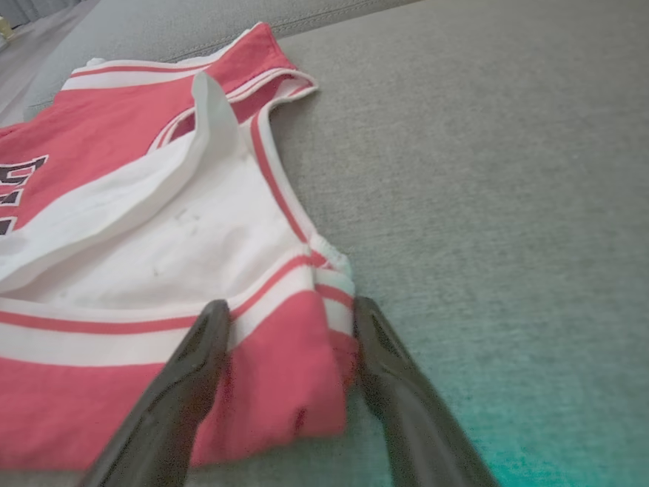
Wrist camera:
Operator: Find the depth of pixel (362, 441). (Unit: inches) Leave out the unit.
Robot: 3.2
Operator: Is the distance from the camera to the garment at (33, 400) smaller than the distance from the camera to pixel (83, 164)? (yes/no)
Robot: Yes
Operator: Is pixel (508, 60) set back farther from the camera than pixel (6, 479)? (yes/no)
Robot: Yes
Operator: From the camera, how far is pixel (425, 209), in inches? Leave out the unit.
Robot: 4.8
